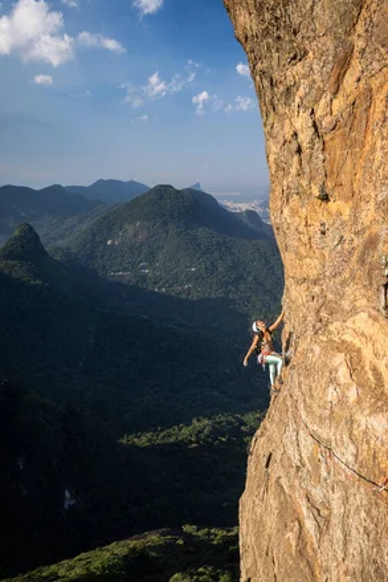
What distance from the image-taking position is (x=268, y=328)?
11995mm

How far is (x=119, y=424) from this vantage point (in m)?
64.6

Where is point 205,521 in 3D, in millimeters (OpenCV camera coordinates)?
(1348, 25385, 43671)

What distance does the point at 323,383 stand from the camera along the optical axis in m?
7.60

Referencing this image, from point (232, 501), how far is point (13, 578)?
2555 cm

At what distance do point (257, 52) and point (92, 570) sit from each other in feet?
103

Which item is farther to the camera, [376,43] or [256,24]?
[256,24]

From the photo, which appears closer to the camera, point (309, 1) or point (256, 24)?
point (309, 1)

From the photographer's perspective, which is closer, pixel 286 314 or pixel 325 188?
pixel 325 188

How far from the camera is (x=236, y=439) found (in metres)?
60.8

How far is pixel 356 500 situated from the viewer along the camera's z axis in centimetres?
659

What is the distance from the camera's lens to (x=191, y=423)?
6803 cm

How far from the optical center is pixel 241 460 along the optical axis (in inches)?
2179

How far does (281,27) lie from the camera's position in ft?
25.8

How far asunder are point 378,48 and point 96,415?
66483 mm

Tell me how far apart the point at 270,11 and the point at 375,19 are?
2.36 meters

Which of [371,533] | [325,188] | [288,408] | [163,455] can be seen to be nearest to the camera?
[371,533]

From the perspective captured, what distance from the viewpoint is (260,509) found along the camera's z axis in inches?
402

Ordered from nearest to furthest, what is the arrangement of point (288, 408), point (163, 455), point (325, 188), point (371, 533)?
point (371, 533) < point (325, 188) < point (288, 408) < point (163, 455)

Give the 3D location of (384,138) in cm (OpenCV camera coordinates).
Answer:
(302, -240, 632)

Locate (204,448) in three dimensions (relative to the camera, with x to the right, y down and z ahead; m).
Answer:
(1.53, 22.05, 55.72)

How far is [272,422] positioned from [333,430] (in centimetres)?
367

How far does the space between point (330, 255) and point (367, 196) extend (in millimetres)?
1483
